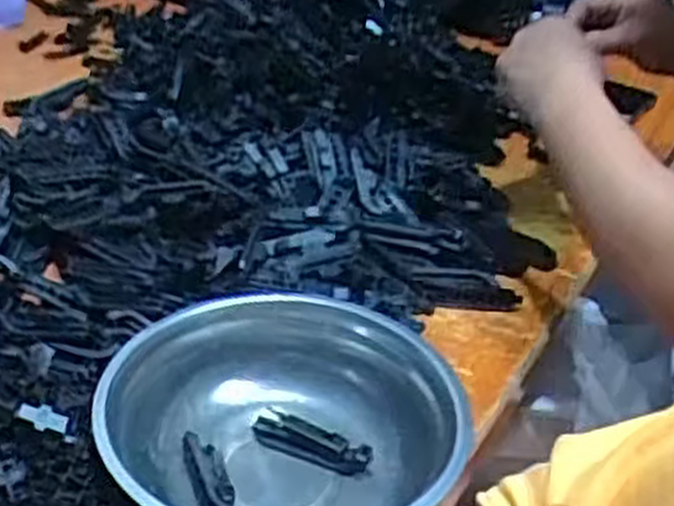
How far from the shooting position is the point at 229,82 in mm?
932

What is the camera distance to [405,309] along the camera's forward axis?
0.70 metres

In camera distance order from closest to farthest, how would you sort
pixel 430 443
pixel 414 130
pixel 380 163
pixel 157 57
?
1. pixel 430 443
2. pixel 380 163
3. pixel 414 130
4. pixel 157 57

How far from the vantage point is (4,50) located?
3.691 feet

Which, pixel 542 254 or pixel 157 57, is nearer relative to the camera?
pixel 542 254

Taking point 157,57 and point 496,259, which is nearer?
point 496,259

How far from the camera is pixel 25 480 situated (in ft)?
1.58

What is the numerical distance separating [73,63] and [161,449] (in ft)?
2.16

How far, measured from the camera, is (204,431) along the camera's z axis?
1.911 ft

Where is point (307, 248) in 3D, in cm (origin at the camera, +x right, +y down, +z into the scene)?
(-2.2, -0.4, 70.5)

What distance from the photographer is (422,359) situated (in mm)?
585

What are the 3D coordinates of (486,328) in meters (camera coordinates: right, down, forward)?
(0.109, 0.055, 0.705)

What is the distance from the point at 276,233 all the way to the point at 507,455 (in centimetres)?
24.9

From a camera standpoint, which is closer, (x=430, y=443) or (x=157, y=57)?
(x=430, y=443)

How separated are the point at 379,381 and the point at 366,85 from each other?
438mm

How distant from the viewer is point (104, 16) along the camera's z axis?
121.3 cm

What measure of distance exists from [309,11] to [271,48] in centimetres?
6.7

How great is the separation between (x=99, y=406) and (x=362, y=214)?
318mm

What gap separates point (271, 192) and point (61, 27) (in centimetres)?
53.7

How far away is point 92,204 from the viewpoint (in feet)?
2.45

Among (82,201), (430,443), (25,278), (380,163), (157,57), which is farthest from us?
(157,57)

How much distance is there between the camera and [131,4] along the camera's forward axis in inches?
49.49

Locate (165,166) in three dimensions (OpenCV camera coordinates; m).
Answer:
(-0.148, -0.075, 0.799)
